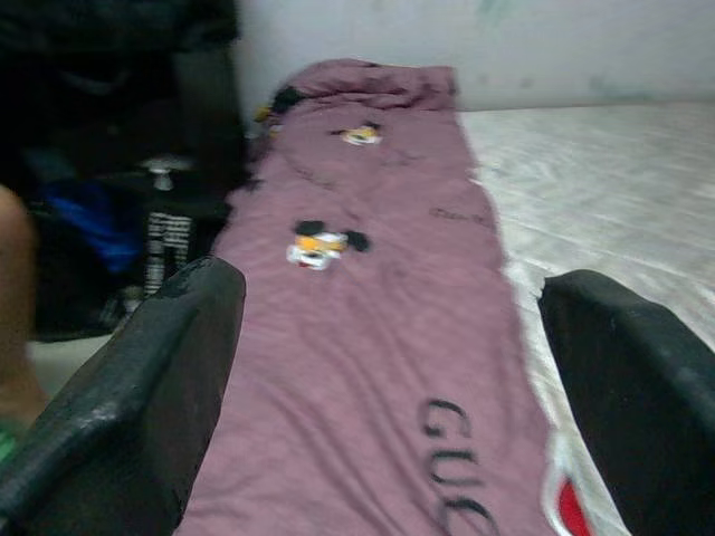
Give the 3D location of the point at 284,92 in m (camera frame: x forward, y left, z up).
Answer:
(1.205, 0.202, 0.457)

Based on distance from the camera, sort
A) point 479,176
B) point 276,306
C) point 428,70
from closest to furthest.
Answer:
point 276,306 < point 479,176 < point 428,70

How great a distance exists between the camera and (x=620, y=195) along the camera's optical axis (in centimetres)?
80.9

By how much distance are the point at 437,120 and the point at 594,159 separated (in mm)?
362

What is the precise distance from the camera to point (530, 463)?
14.79 inches

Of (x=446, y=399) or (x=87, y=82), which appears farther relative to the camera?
(x=87, y=82)

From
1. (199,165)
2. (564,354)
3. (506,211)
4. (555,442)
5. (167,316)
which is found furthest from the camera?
(199,165)

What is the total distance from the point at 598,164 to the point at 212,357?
3.284ft

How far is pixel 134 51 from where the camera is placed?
33.40 inches

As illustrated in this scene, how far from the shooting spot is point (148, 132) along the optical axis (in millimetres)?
973

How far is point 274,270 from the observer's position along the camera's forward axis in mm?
648

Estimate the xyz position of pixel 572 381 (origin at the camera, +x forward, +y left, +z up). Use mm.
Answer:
(91, -42, -23)

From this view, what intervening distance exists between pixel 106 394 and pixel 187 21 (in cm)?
97.2

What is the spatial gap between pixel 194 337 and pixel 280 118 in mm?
1205

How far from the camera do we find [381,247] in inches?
26.39

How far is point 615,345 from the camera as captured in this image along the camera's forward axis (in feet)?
0.244

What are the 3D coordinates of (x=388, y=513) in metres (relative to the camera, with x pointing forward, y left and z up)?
(0.352, -0.021, -0.192)

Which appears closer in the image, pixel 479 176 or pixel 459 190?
pixel 459 190

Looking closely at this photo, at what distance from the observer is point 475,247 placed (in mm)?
651

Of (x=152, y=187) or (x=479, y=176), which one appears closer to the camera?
(x=479, y=176)

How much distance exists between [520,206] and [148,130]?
777mm

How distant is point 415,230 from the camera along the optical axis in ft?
2.292

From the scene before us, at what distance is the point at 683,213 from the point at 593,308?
2.733 feet
